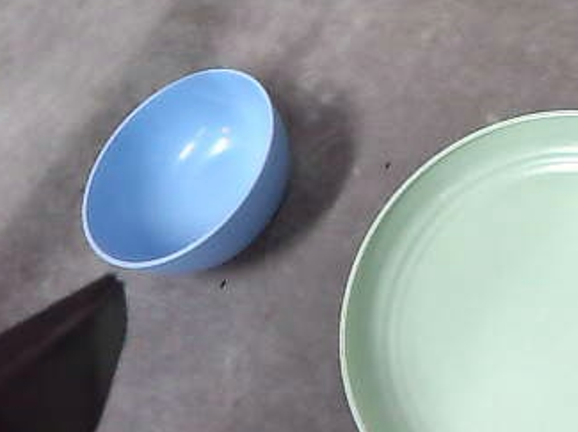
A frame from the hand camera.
Operator: Where does the blue bowl located at column 187, row 184 sit, left or right, with respect to the gripper?
A: right B: left
Robot: B: left
Operator: What's the straight-line gap from fingertip to the green plate located at column 514, row 400?
A: 26.2 cm B: 14.7 cm
Robot: A: 26.2 cm
Operator: After going 16 cm forward, am I still short of the blue bowl located at column 187, row 184?
A: Yes B: No
Robot: A: Yes
